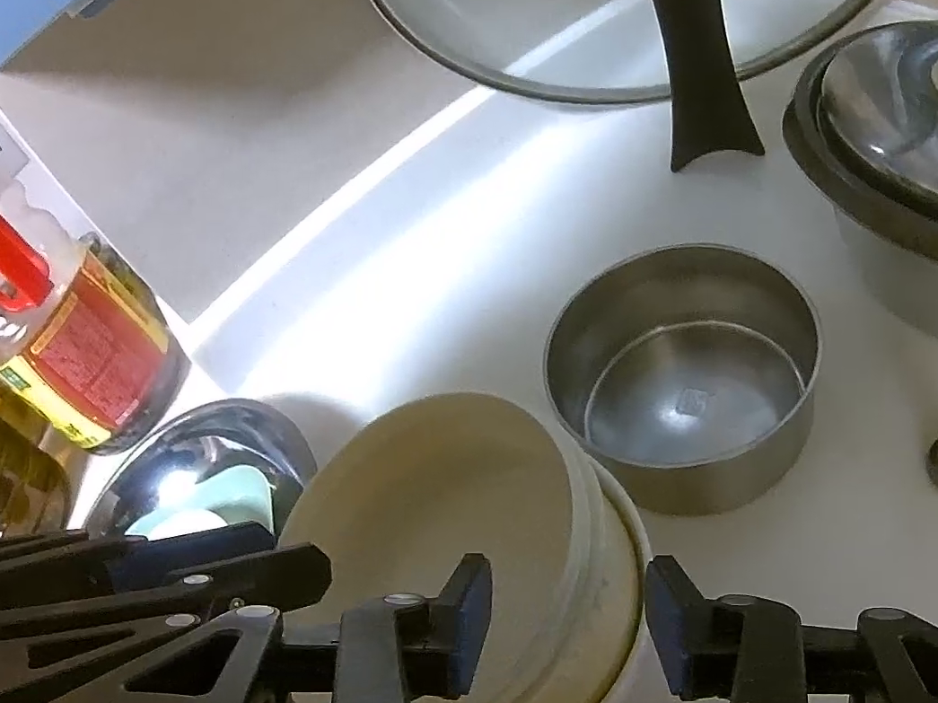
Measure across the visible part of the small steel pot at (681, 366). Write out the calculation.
Physical size: about 11.6 cm
Edges: (603, 273), (786, 470)
Size in pixels = sqrt((786 - 603)^2 + (470 - 273)^2) = 269 px
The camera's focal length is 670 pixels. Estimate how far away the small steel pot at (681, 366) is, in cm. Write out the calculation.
Distance from the camera = focal length * physical size / size in pixels = 670 * 11.6 / 269 = 28.9 cm
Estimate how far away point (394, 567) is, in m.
0.197
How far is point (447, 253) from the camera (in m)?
0.422
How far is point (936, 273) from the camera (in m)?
0.236
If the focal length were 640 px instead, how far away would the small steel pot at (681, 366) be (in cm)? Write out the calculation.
Distance from the camera = focal length * physical size / size in pixels = 640 * 11.6 / 269 = 27.6 cm
